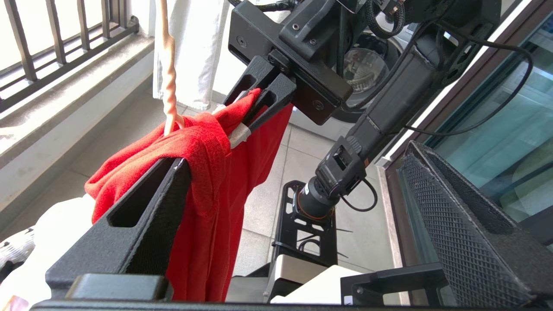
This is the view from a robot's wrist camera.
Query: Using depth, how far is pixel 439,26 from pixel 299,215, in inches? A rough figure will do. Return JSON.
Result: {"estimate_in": 18}
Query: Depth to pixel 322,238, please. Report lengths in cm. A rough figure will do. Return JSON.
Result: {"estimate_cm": 67}
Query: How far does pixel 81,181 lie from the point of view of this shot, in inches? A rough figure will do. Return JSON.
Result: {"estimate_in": 44}
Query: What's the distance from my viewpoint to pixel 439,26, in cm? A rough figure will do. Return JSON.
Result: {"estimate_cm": 37}
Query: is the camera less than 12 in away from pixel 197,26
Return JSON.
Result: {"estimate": false}
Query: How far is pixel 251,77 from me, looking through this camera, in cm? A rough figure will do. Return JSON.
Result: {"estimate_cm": 24}
